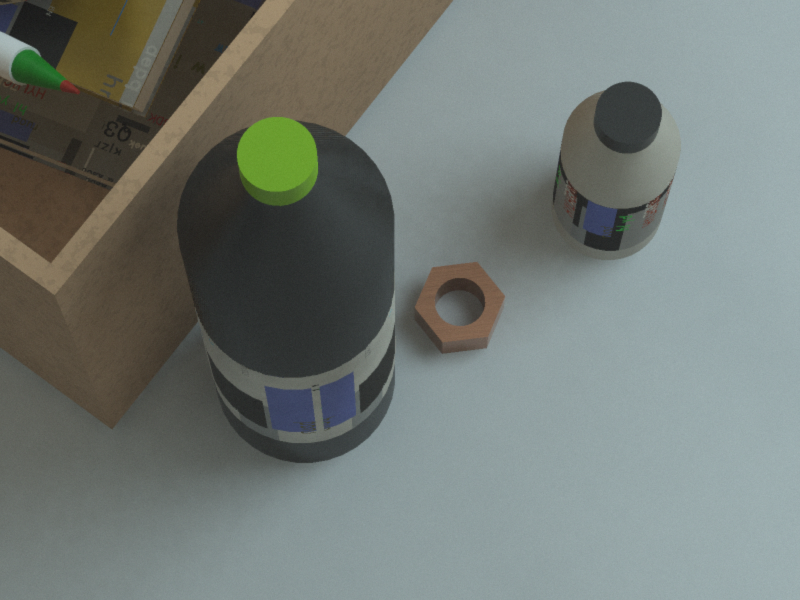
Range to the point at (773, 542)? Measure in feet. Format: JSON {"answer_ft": 4.1}
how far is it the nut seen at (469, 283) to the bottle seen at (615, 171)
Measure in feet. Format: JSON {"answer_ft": 0.4}
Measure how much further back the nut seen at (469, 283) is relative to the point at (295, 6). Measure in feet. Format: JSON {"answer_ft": 0.6}
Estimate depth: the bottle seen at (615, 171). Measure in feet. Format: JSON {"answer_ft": 3.9}
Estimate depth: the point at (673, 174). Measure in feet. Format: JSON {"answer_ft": 4.0}
